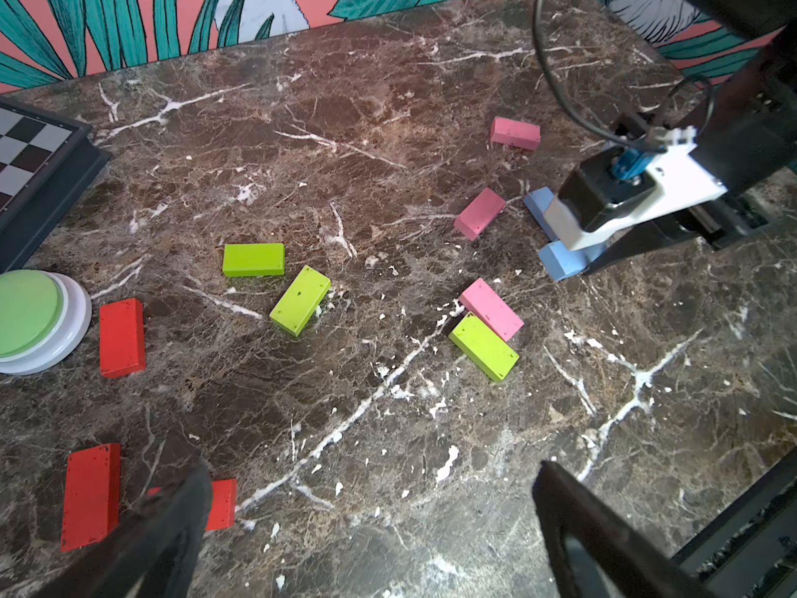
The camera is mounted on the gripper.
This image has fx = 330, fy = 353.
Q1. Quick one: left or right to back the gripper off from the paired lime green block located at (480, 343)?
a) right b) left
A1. b

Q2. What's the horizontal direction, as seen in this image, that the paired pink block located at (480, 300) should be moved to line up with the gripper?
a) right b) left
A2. b

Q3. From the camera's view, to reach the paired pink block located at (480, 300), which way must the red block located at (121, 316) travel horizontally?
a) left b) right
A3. b

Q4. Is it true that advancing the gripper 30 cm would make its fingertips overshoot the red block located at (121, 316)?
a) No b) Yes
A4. b

